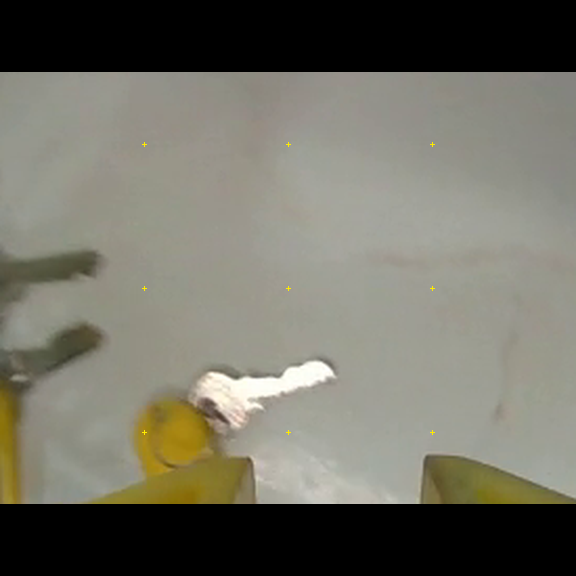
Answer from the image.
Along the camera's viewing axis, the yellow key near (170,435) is 21.9 cm out.
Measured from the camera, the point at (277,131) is 19.8 cm away.
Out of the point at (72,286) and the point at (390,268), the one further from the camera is the point at (72,286).
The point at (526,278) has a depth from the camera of 17.9 cm.
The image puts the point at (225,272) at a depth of 20.8 cm.
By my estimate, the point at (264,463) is 21.0 cm from the camera.
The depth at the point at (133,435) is 22.4 cm.
